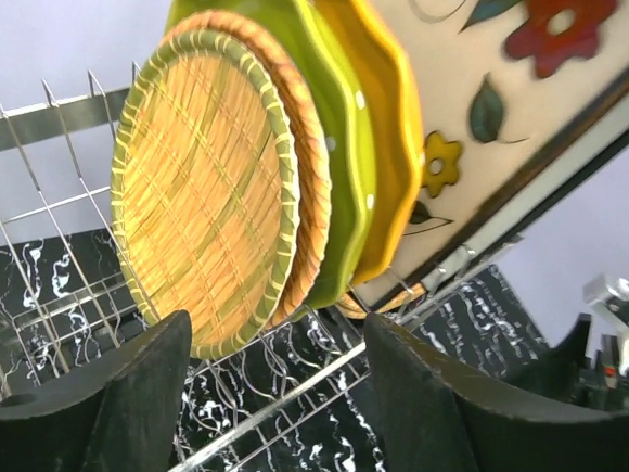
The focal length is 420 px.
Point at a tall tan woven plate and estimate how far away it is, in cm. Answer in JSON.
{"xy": [206, 190], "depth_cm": 24.6}
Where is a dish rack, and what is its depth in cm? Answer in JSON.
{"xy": [330, 368], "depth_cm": 58.2}
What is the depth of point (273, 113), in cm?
17.8
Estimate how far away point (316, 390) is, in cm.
60.0
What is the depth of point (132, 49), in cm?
43.3
